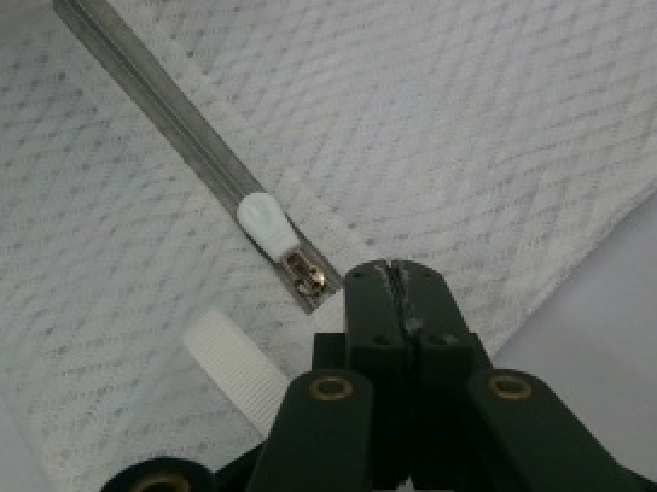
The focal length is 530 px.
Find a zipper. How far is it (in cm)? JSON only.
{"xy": [312, 280], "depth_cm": 11.0}
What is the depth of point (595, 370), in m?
0.109
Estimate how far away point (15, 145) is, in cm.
15.9
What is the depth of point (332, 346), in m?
0.085
